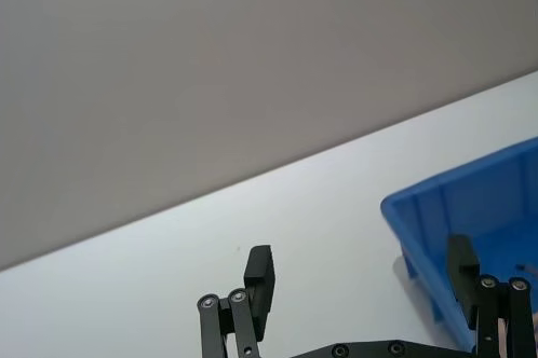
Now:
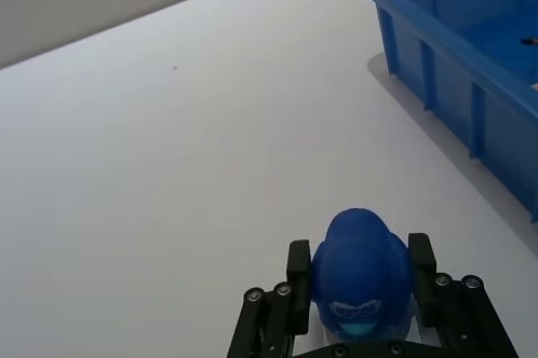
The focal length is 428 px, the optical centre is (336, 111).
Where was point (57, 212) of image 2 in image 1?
out of view
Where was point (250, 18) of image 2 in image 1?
[300, 204]
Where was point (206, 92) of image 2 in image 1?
hidden
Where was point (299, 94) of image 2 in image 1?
[334, 290]
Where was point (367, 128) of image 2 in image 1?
[386, 334]
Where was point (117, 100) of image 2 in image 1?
[189, 277]
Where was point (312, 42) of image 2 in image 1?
[349, 236]
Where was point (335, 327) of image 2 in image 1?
out of view
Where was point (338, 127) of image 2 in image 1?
[362, 330]
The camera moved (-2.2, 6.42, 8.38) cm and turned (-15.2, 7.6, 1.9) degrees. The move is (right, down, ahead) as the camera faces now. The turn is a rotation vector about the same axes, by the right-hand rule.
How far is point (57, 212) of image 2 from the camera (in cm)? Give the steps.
In image 1: out of view, so can't triangulate
Depth by eye ≈ 24.8 cm
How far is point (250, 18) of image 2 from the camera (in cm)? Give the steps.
In image 1: (300, 204)
Lens distortion: small
Without the rotation = (300, 204) rotated by (15.2, -7.6, -1.9) degrees = (244, 92)
Parallax in y = 92 - 18 = 74 px
Pixels from centre = 92 - 111 = -19 px
Depth = (focal length * move down - pixels from centre * move ahead) / parallax = (428 * 6.42 - (-19) * 8.38) / 74 = (2747.76 - (-159.22)) / 74 = 2906.98 / 74 = 39.3 cm
